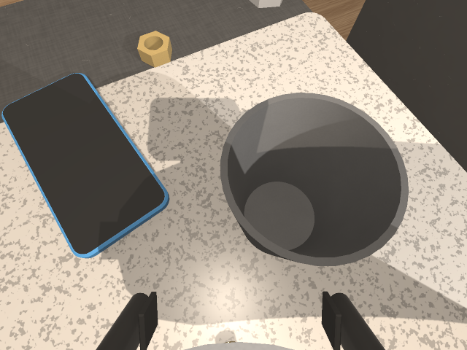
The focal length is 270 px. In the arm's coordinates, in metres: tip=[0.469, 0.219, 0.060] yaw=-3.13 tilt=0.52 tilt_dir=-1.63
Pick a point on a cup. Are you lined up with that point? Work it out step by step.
Cup: pixel (314, 179)
Where the gripper would land: (234, 298)
Gap right in the picture ≈ 0.052 m
Gap up in the picture ≈ 0.071 m
Picture right, in the arm's axes = (cos(yaw), sin(yaw)) = (cos(-3.13), sin(-3.13)) = (-1.000, -0.012)
Picture up, in the arm's axes = (-sin(yaw), cos(yaw)) = (0.012, -1.000)
Move = gap right × picture right + gap up × picture up = 0.052 × (-1.000, -0.012) + 0.071 × (0.012, -1.000) = (-0.051, -0.072) m
Target = tip + move = (0.469, 0.219) + (-0.051, -0.072) = (0.418, 0.147) m
Length of the move = √((-0.051)² + (-0.072)²) = 0.088 m
Lined up (within 0.02 m)? 0.088 ≥ 0.02, so no
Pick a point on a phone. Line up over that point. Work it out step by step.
Phone: pixel (84, 164)
Where the gripper would land: (234, 298)
Gap right in the picture ≈ -0.107 m
Gap up in the picture ≈ 0.088 m
Picture right, in the arm's axes = (cos(yaw), sin(yaw)) = (cos(-3.13), sin(-3.13)) = (-1.000, -0.012)
Picture up, in the arm's axes = (-sin(yaw), cos(yaw)) = (0.012, -1.000)
Move = gap right × picture right + gap up × picture up = -0.107 × (-1.000, -0.012) + 0.088 × (0.012, -1.000) = (0.108, -0.087) m
Target = tip + move = (0.469, 0.219) + (0.108, -0.087) = (0.577, 0.132) m
Length of the move = √(0.108² + (-0.087)²) = 0.139 m
Lined up before the move (within 0.02 m)? 0.139 ≥ 0.02, so no
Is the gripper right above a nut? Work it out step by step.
Nut: pixel (155, 43)
Where the gripper would land: (234, 298)
Gap right in the picture ≈ -0.071 m
Gap up in the picture ≈ 0.210 m
Picture right, in the arm's axes = (cos(yaw), sin(yaw)) = (cos(-3.13), sin(-3.13)) = (-1.000, -0.012)
Picture up, in the arm's axes = (-sin(yaw), cos(yaw)) = (0.012, -1.000)
Move = gap right × picture right + gap up × picture up = -0.071 × (-1.000, -0.012) + 0.210 × (0.012, -1.000) = (0.074, -0.209) m
Target = tip + move = (0.469, 0.219) + (0.074, -0.209) = (0.543, 0.010) m
Length of the move = √(0.074² + (-0.209)²) = 0.222 m
Lined up (within 0.02 m)? 0.222 ≥ 0.02, so no
